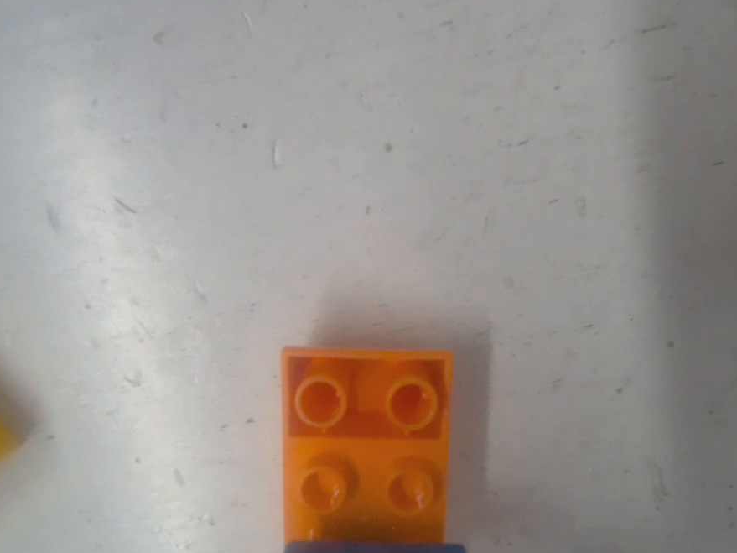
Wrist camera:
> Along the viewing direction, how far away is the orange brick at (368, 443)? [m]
0.102 m, roughly.
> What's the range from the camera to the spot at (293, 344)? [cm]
Its depth is about 11.9 cm.
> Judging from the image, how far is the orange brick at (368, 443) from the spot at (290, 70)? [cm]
My estimate is 6.8 cm.
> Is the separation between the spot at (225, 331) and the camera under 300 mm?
Yes
